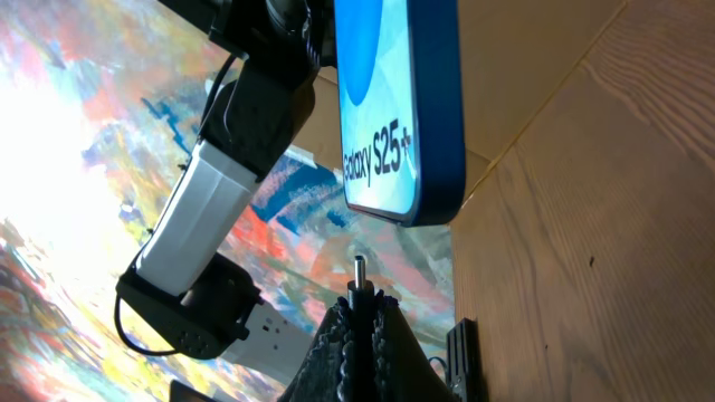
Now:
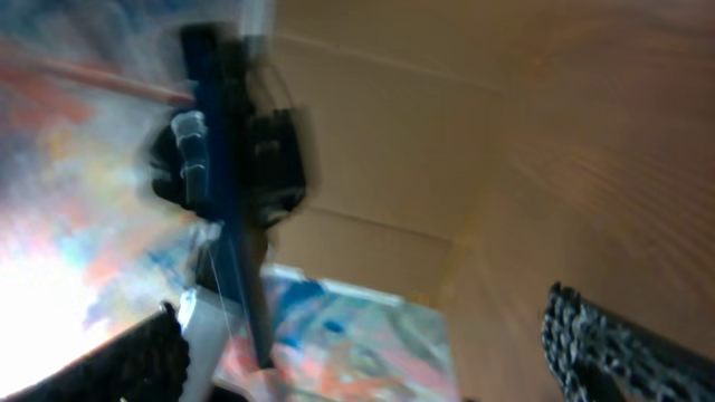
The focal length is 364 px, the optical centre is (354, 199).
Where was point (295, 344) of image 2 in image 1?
[294, 228]
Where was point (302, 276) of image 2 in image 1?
[312, 162]
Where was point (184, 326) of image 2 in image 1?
[186, 188]
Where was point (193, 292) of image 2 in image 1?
[201, 145]
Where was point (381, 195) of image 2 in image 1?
hidden
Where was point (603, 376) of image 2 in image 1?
on the gripper
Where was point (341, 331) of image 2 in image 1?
[343, 225]
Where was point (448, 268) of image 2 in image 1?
[471, 186]
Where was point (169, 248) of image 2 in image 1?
[171, 103]
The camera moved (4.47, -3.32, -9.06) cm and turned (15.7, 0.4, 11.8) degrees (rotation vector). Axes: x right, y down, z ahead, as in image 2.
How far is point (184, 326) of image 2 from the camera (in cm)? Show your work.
Same point in image 1: (186, 188)
Lens distortion: small
Corrected for the turn = (186, 188) rotated by (-15.7, -0.4, -11.8) degrees = (187, 326)
Disparity in x = 187 − 184 = 3 px, too small to triangulate
Depth ≈ 34.1 cm
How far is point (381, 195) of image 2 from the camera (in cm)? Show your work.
Same point in image 1: hidden, so can't triangulate
Depth ≈ 91.8 cm
